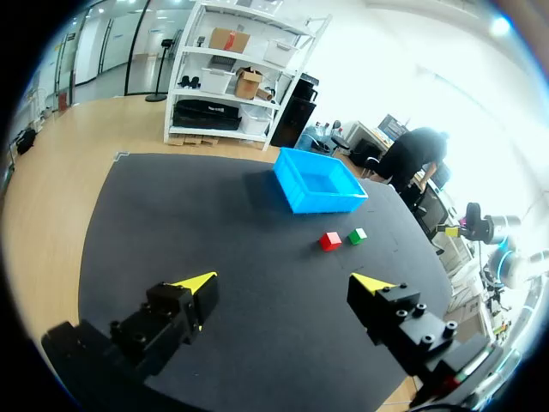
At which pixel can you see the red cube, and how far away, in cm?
(330, 241), 35.8 cm

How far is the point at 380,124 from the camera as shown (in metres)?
2.444

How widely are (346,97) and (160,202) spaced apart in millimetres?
2612

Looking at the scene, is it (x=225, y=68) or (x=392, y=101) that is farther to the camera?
(x=392, y=101)

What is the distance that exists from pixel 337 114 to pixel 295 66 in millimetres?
954

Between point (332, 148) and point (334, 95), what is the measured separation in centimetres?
75.3

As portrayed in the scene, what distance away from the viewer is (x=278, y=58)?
1177 millimetres

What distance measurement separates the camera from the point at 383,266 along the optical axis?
41.3 cm

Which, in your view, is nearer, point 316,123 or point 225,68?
point 225,68

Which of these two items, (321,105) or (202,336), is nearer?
(202,336)

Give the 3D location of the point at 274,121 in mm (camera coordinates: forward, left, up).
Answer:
(1780, 93, 953)

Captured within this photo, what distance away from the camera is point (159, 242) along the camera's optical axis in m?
0.238

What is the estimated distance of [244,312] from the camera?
22.9cm

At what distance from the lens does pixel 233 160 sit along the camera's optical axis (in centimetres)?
45.2

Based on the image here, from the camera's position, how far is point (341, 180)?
0.543 m

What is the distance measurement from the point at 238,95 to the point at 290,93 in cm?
52.5

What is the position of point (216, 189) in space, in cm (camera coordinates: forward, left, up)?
(36.3, 14.0, 4.4)

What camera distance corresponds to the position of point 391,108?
2330mm
